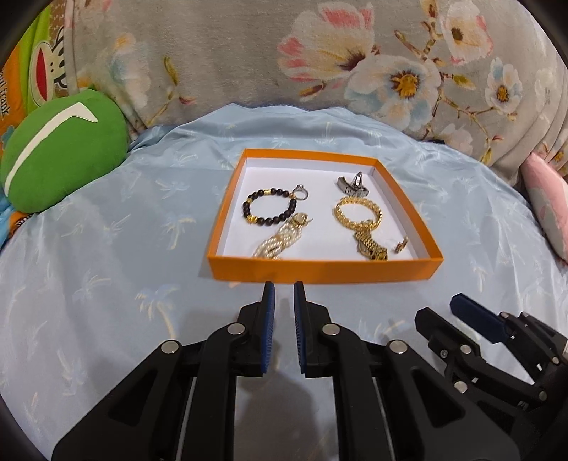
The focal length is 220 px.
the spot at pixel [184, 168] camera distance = 0.30 m.
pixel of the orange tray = [319, 271]
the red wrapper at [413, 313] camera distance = Can't see any red wrapper.
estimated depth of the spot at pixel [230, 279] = 0.17 m.
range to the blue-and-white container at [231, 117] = Can't see any blue-and-white container.
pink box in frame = False.
